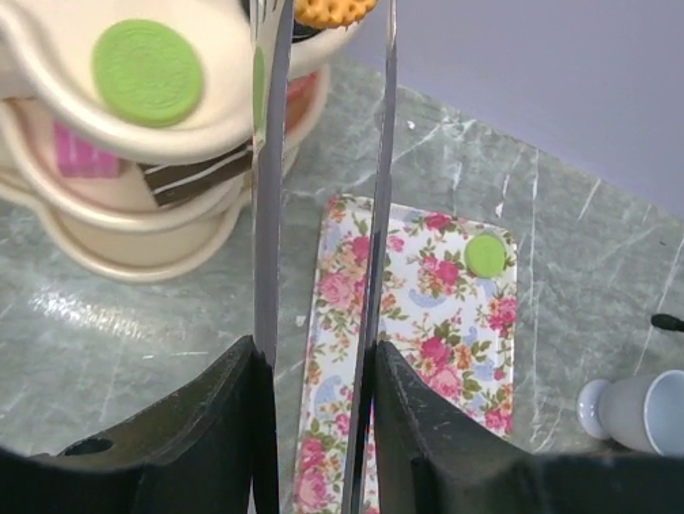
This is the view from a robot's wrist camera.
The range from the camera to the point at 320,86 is 37 centimetres.
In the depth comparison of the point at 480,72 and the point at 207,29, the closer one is the point at 207,29.
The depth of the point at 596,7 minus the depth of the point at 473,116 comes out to -15 centimetres.
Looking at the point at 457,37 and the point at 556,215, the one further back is the point at 556,215.
